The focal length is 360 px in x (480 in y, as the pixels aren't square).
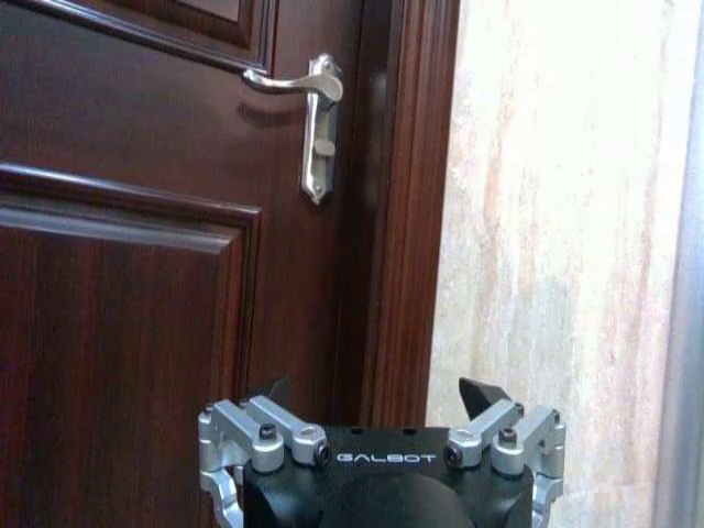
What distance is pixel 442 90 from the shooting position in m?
0.406

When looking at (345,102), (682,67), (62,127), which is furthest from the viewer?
(682,67)

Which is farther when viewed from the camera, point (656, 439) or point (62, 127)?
point (656, 439)

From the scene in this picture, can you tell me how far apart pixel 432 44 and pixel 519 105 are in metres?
0.151

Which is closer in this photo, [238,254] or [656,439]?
[238,254]

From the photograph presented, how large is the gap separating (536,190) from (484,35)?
0.554 feet

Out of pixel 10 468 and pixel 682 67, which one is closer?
pixel 10 468

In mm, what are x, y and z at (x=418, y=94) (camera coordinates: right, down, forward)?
(67, -146, 399)

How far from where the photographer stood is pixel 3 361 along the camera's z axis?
375mm

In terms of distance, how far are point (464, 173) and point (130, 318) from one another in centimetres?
42.1

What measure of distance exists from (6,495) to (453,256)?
1.762ft

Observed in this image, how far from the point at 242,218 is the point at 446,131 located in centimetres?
26.0

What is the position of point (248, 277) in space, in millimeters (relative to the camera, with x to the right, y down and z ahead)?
(-141, 8, 459)

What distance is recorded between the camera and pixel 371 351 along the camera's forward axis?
417 millimetres

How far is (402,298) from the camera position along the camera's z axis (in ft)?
1.325

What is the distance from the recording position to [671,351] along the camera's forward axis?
0.601 meters

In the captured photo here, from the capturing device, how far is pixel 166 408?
1.423ft

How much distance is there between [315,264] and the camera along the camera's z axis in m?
0.487

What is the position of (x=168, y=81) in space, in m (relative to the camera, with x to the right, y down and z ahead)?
(-0.220, -0.163, 0.414)

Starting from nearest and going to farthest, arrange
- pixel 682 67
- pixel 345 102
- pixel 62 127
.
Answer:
pixel 62 127 < pixel 345 102 < pixel 682 67

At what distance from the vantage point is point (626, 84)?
0.548 meters

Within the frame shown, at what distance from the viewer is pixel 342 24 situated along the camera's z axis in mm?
479

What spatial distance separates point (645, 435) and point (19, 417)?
883mm
